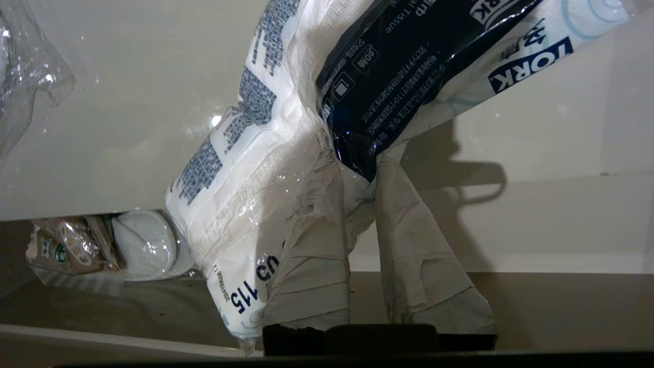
Operator: Find the distance between the spot at (578, 221) and the camera. (Unit: cm)
Robot: Around 35 cm
Operator: Need to know the nearer one: the spot at (554, 293) or the spot at (594, 93).
Robot: The spot at (594, 93)
Operator: what is distance of the spot at (473, 140) to the camera
(Unit: cm)
Robot: Around 36 cm
Operator: The spot at (604, 273) closer than 50 cm to the lens?
Robot: Yes
Operator: Could you tell me how far apart the spot at (473, 140) and the spot at (578, 221) really are (cm)?
Robot: Around 14 cm
